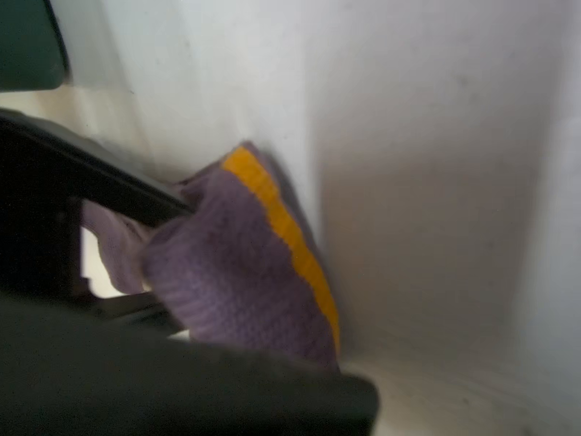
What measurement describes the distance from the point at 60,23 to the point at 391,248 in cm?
19.8

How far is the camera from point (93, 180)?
0.07m

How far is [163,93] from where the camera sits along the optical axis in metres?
0.10

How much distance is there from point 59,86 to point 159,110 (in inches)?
4.33

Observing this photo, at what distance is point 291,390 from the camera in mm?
32

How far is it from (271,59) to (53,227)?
7.4 cm

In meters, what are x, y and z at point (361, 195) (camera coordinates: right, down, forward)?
(0.018, -0.005, 0.061)

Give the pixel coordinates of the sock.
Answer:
(236,279)

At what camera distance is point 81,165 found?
0.227ft

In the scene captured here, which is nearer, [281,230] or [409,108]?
[409,108]

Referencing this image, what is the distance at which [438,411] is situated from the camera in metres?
0.07

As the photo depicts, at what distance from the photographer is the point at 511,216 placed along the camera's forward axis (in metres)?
0.04

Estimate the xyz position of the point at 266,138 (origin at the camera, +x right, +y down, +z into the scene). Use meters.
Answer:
(-0.007, -0.022, 0.073)

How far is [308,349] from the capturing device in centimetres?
6.9

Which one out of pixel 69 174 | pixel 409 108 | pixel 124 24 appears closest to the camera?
pixel 409 108

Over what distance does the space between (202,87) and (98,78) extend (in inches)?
3.60

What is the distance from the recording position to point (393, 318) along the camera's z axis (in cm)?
6.9

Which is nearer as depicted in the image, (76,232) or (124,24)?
(76,232)
